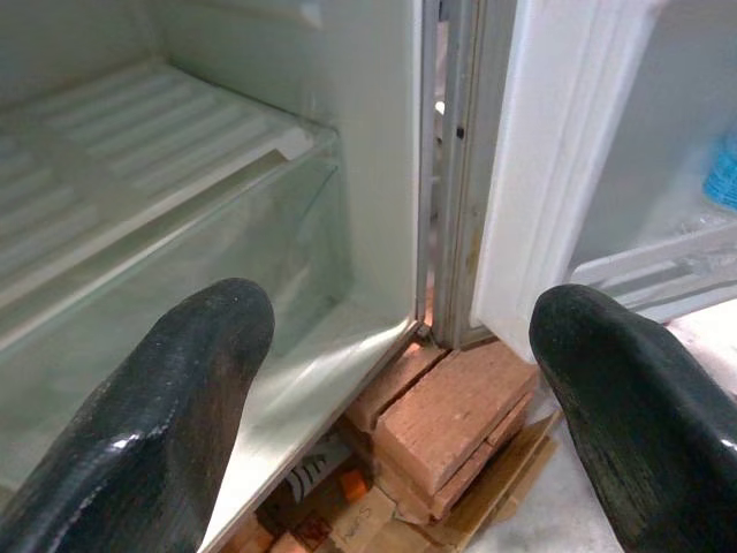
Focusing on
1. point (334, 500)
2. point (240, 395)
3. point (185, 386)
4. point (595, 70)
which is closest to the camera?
point (185, 386)

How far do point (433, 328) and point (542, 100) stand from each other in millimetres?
320

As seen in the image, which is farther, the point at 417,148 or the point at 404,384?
the point at 404,384

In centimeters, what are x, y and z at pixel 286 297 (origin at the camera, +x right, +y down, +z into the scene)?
(-9.5, 2.2, 50.5)

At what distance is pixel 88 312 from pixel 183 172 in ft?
0.382

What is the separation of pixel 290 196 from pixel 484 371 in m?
0.329

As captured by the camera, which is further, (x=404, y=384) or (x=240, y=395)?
(x=404, y=384)

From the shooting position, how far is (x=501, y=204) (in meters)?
0.408

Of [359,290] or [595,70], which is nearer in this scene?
[595,70]

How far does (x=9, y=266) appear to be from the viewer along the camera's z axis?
26.8 centimetres

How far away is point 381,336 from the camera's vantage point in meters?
0.547

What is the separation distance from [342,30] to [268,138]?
4.21 inches

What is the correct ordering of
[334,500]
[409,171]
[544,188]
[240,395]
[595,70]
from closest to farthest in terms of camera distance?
[240,395]
[595,70]
[544,188]
[409,171]
[334,500]

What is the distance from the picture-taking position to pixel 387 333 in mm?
551

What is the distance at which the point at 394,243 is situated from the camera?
0.510 meters

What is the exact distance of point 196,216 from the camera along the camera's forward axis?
34.8 cm

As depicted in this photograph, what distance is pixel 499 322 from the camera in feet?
1.641

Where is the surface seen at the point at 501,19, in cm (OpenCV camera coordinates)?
(8.4, -17.0, 30.1)

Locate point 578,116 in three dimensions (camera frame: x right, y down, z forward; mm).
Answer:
(134, -105, 299)

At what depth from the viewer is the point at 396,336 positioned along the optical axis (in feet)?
1.812

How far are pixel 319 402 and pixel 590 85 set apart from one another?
37.6 centimetres

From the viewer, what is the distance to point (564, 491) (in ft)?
2.202

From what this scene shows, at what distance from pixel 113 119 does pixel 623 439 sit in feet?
1.410
